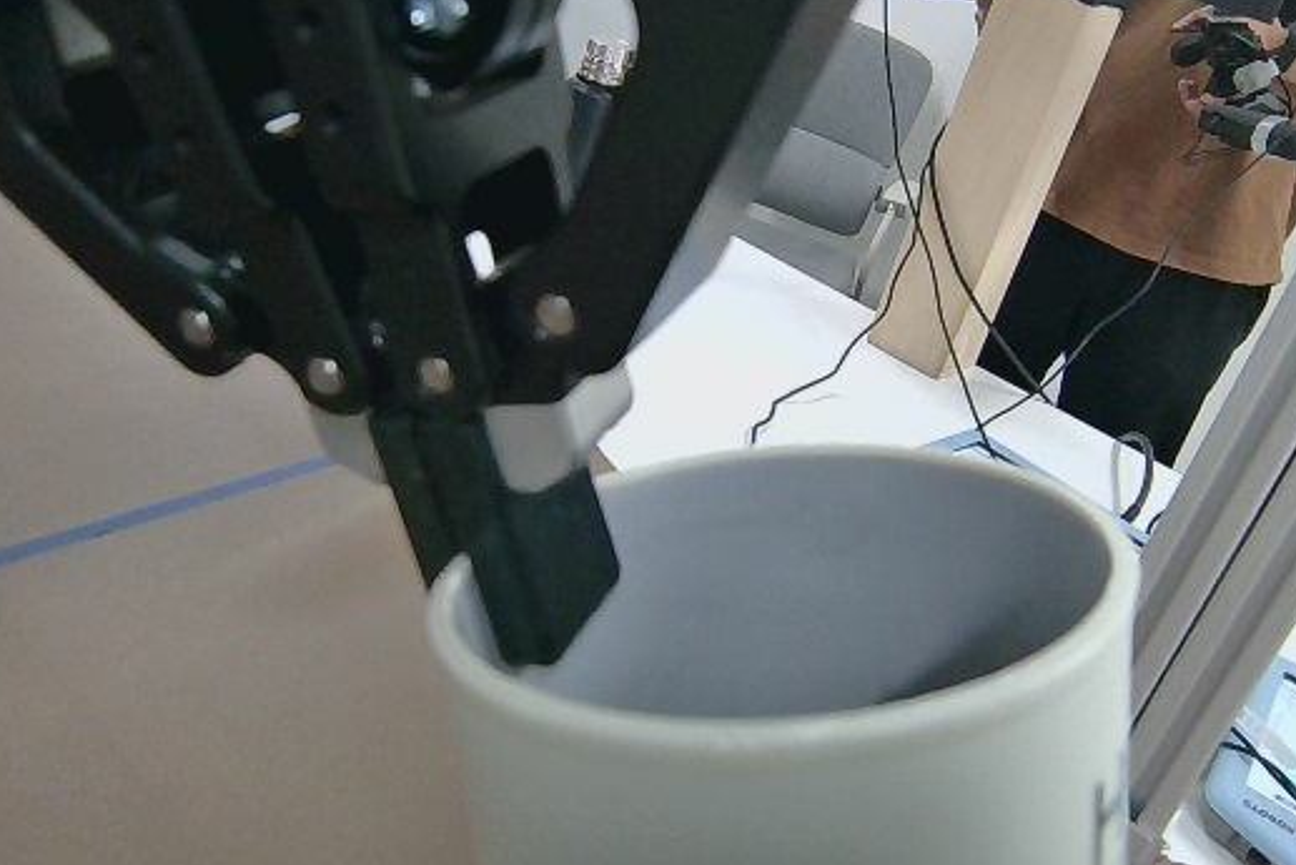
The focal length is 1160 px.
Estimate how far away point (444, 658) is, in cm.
15.8
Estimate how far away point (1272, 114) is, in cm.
121.6
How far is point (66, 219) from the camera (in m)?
0.164
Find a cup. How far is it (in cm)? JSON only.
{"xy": [823, 753], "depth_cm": 13.4}
